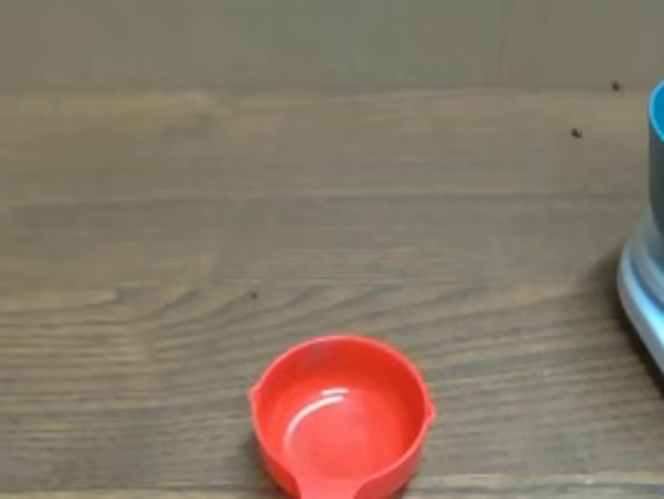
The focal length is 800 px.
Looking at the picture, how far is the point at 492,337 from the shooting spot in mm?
374

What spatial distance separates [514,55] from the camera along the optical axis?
1.989ft

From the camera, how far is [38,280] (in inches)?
15.95

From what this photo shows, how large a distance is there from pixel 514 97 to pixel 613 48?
87 mm

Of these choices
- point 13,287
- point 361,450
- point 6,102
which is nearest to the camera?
point 361,450

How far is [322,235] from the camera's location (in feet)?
1.45

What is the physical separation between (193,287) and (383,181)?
0.15 meters

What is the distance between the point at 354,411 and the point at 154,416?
0.08m

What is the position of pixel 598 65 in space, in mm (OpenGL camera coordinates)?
(206, 143, -614)

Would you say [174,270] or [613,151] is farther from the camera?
[613,151]

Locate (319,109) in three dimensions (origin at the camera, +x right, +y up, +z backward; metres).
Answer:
(-0.009, 0.101, -0.576)

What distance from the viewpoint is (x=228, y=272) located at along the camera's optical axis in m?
0.41

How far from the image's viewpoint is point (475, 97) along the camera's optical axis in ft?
1.97

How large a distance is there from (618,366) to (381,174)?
0.20 m

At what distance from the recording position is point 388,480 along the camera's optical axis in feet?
0.92

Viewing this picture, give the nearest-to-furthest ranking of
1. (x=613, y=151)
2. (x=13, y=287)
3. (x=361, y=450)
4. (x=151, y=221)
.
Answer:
(x=361, y=450) → (x=13, y=287) → (x=151, y=221) → (x=613, y=151)

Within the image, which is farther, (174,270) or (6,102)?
(6,102)

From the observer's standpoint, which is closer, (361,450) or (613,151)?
(361,450)

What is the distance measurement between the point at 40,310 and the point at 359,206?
0.18 metres

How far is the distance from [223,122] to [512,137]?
0.656ft

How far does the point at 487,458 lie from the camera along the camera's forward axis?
0.32 meters

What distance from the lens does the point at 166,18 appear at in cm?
57.7

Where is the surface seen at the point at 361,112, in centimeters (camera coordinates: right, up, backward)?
(2.1, 9.9, -57.3)
